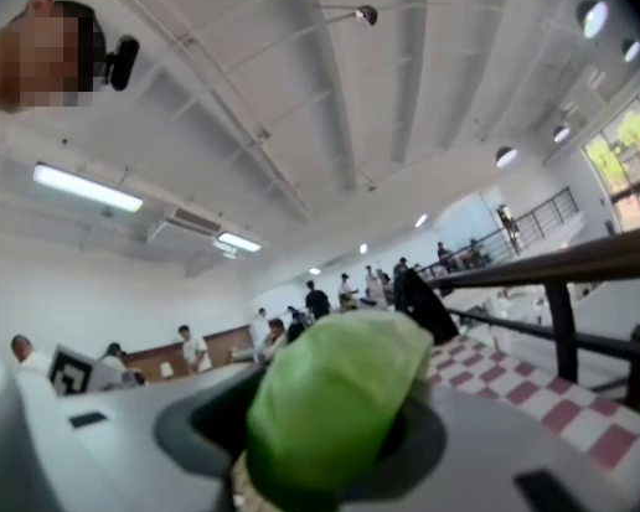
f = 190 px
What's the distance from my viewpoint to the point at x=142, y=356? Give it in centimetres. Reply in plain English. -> The distance between the lens and the point at x=142, y=356 is 198 centimeters.
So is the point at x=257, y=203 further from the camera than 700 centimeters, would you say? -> no
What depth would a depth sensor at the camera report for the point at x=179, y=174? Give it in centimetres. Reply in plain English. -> The distance between the lens and the point at x=179, y=174 is 217 centimeters.
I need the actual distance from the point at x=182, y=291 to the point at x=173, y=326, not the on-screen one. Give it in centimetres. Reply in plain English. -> The point at x=182, y=291 and the point at x=173, y=326 are 86 centimeters apart.
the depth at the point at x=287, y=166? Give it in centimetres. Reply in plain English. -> The range from the camera to the point at x=287, y=166 is 324 centimeters.
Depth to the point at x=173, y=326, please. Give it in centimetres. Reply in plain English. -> The camera sees the point at x=173, y=326 at a depth of 281 centimeters.
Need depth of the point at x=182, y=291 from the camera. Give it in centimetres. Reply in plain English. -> The z-distance from the camera to the point at x=182, y=291 is 340 centimeters.
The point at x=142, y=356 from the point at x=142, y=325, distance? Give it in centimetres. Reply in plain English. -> The vector from the point at x=142, y=356 to the point at x=142, y=325 has a length of 55 centimeters.
